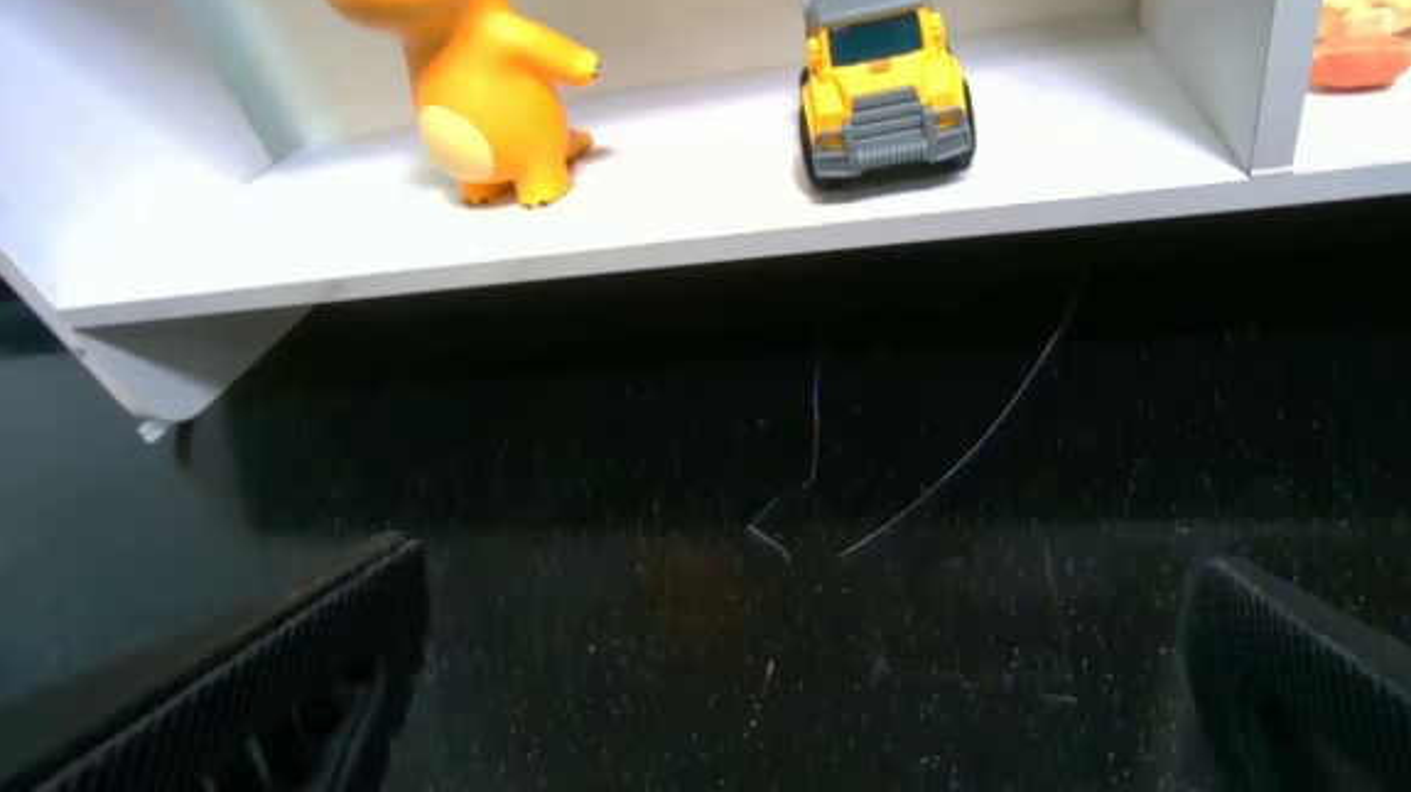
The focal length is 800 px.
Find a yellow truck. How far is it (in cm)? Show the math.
Pixel: (884, 69)
Edge pixels: (803, 74), (952, 54)
Apparent size = √((952 − 803)² + (74 − 54)²) = 150 px
Actual size ≈ 5.3 cm
Distance from the camera = focal length × actual size ÷ apparent size = 800 × 5.3 ÷ 150 = 28.3 cm
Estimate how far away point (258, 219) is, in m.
0.434
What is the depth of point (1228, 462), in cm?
27.9
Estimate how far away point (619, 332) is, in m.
0.433
